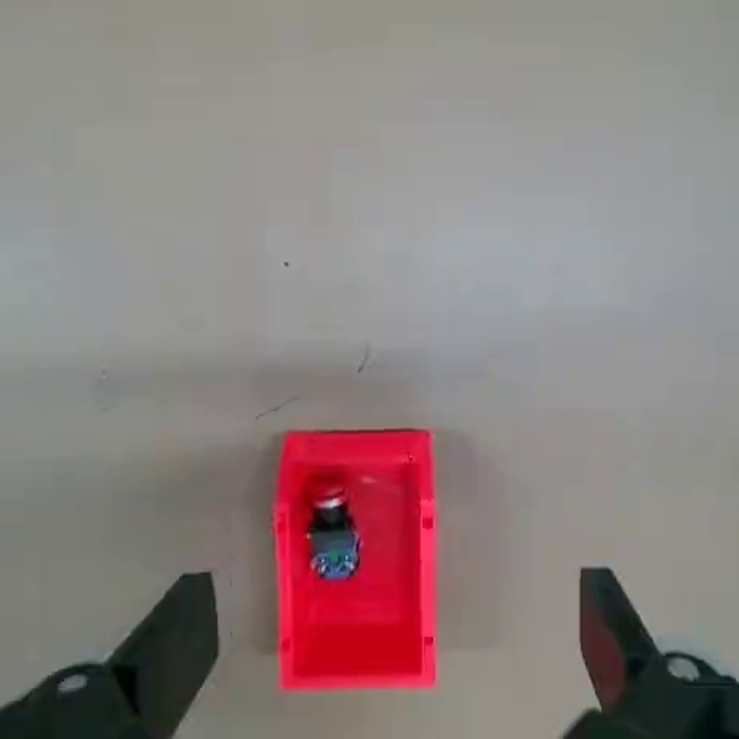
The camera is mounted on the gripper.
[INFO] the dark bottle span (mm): 74
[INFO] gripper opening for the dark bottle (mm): 35
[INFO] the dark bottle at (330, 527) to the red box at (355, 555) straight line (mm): 33
